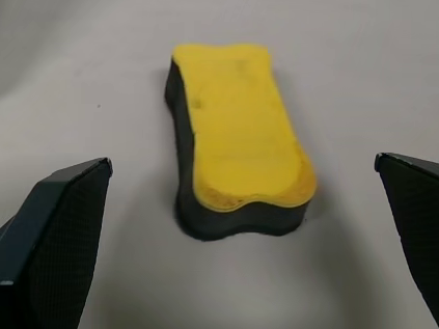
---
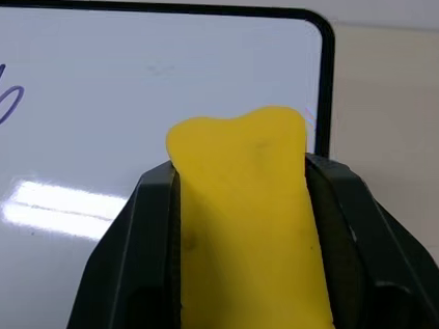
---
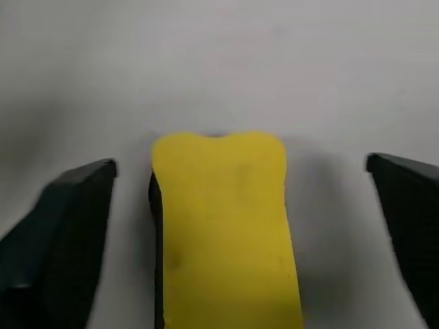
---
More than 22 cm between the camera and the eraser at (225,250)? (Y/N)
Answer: N
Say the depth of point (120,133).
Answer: 13.1 cm
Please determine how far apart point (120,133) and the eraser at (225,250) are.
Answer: 5.4 cm
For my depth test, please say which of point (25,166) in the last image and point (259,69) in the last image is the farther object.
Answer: Point (259,69) in the last image
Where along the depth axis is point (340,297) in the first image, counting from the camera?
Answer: 11.3 cm
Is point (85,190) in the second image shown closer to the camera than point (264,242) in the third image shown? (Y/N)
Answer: N
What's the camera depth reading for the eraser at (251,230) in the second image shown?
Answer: 9.1 cm
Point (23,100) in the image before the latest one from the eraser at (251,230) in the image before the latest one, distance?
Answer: 11.6 cm
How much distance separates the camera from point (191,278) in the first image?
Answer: 11.1 cm
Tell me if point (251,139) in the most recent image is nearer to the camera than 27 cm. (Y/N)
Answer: Y
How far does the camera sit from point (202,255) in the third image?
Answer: 10.0 cm
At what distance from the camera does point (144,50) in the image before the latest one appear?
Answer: 16.0 cm
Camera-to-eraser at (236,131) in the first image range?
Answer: 11.7 cm
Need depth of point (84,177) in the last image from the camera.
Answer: 8.1 cm
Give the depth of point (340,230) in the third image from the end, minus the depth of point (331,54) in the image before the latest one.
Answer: -3.0 cm
